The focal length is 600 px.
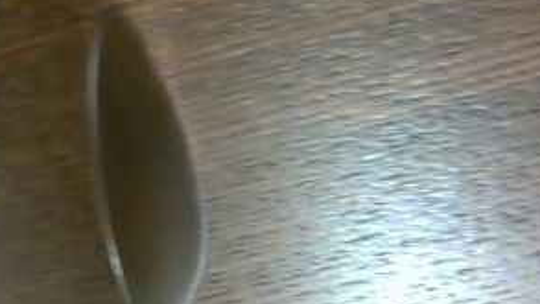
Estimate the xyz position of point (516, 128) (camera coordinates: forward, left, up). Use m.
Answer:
(0.100, -0.037, 0.004)

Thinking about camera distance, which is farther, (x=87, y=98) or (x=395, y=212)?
(x=395, y=212)

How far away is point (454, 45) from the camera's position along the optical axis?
0.301 ft

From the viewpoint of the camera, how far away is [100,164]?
86mm

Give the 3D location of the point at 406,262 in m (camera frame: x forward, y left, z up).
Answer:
(0.106, -0.022, -0.018)

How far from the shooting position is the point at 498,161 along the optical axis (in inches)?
4.01

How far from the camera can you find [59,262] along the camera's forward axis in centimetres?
9.1

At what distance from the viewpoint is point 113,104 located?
8.3cm

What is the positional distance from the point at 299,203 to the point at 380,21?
30 millimetres

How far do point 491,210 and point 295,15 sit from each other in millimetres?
47

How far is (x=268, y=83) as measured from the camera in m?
0.087

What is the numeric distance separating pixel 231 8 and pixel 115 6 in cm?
1.6

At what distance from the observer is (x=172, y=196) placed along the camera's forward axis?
91 millimetres

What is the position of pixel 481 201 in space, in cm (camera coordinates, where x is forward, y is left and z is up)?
(10.5, -3.3, -0.8)

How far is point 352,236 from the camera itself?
0.334ft

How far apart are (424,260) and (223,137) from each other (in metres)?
0.042

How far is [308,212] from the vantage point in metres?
0.098
